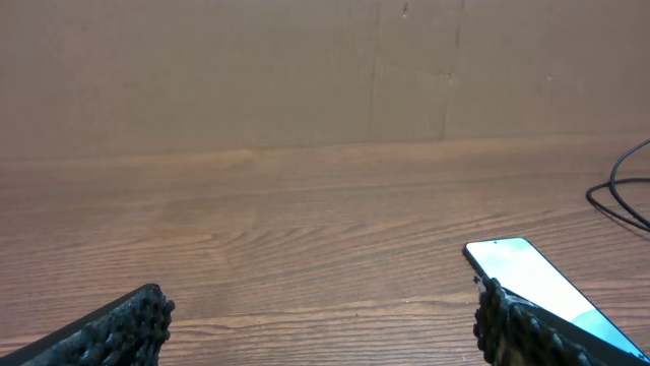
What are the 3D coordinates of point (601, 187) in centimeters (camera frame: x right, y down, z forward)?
(40.9, 0.6, 48.4)

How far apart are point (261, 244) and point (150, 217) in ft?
0.536

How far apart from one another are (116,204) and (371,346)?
389 mm

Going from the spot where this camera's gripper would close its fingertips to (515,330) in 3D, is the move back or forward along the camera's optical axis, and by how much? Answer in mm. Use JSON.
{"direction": "back", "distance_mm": 17}

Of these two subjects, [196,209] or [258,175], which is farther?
[258,175]

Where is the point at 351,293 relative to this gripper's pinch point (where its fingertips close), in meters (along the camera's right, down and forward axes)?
(0.026, 0.071, 0.220)

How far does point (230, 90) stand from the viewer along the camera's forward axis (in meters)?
0.567

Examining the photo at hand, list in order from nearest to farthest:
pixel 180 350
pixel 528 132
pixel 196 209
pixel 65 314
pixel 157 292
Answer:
pixel 157 292 < pixel 180 350 < pixel 65 314 < pixel 196 209 < pixel 528 132

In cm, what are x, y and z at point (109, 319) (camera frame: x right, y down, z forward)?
(-4.8, 3.0, 7.2)

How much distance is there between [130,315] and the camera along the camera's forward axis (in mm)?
79

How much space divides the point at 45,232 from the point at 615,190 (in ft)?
2.542

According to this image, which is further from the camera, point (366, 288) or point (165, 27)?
point (165, 27)

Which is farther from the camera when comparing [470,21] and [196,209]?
[470,21]

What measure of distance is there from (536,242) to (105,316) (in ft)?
1.395

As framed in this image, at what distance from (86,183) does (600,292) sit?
0.672 m

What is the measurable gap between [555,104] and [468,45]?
0.754 ft

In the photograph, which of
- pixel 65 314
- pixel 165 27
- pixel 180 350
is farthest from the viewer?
pixel 165 27

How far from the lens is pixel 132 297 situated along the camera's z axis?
0.082m

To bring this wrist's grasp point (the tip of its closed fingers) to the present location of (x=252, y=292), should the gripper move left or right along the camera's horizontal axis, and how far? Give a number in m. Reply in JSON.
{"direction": "left", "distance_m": 0.070}

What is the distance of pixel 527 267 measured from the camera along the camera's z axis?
333 mm

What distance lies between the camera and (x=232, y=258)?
35.9cm

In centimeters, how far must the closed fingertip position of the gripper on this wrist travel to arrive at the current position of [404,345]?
21.0

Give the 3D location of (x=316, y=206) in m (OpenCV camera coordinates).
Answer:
(-0.013, 0.031, 0.447)

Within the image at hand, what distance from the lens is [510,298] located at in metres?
0.082

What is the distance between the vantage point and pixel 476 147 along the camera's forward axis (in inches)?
24.17

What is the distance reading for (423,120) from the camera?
0.632 m

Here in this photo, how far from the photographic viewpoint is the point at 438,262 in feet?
1.151
